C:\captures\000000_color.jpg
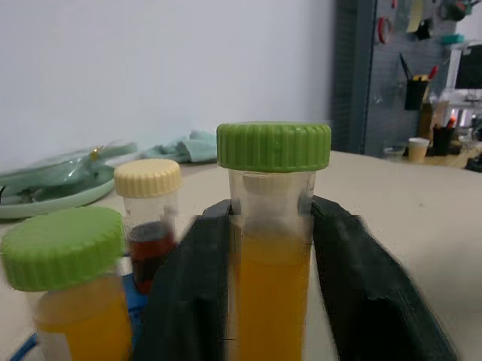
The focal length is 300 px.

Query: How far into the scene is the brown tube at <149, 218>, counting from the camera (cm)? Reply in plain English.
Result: It's about 15cm away.
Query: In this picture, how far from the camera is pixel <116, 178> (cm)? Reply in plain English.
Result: 15cm from the camera.
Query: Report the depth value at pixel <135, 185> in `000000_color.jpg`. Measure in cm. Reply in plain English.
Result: Estimated at 14cm.
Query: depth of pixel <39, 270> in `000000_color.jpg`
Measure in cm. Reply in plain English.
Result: Maybe 8cm.
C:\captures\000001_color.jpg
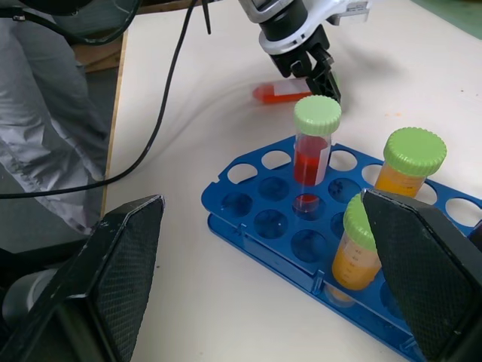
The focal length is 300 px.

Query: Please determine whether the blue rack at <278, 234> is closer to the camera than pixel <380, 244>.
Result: No
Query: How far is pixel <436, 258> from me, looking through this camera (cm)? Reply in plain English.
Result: The camera is 7cm from pixel <436, 258>.
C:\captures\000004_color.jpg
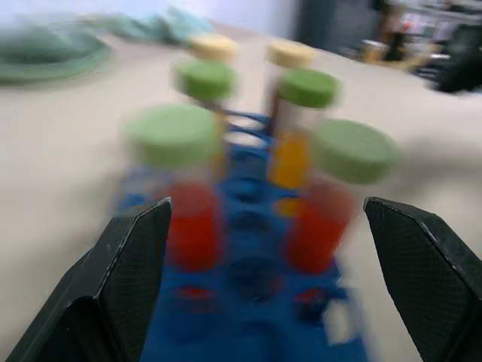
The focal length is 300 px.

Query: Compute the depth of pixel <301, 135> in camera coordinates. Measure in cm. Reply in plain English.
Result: I'd estimate 19cm.
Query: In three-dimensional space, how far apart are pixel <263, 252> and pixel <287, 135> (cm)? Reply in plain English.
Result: About 8cm apart.
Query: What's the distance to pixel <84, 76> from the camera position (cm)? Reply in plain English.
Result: Somewhere near 45cm.
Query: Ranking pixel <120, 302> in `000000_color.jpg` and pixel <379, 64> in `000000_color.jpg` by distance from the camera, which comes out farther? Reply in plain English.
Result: Looks like pixel <379, 64> in `000000_color.jpg`.
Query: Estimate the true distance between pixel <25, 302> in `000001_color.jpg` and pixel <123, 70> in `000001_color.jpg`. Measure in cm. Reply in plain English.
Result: About 39cm, straight-line.
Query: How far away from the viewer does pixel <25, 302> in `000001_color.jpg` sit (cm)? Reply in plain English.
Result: It's 35cm away.
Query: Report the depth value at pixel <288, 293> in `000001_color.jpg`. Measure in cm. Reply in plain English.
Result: About 25cm.
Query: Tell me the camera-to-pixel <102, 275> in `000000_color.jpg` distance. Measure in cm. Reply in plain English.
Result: Close to 9cm.
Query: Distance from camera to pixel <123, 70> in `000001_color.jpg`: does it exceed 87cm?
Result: No
